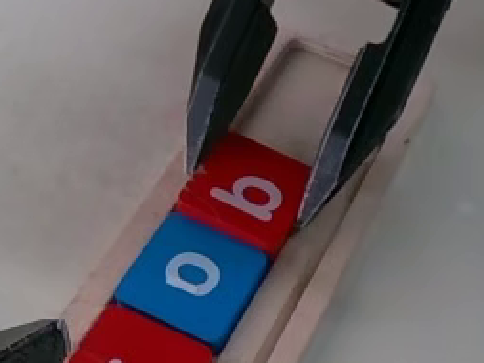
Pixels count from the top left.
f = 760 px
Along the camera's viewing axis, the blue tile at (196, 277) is 7.8 in out.
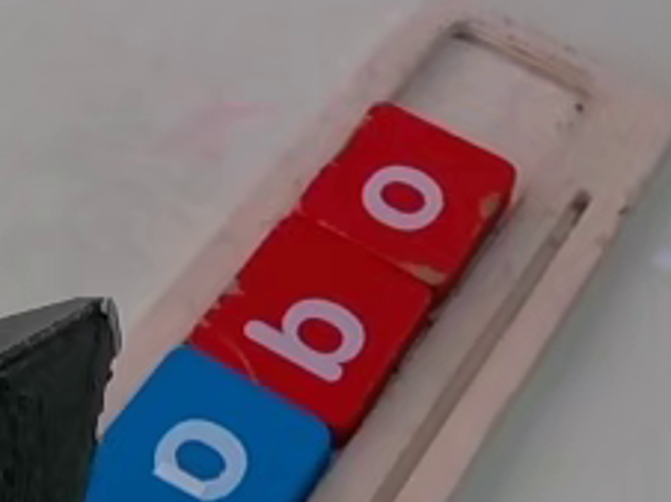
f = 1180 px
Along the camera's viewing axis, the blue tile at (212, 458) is 7.2 in out.
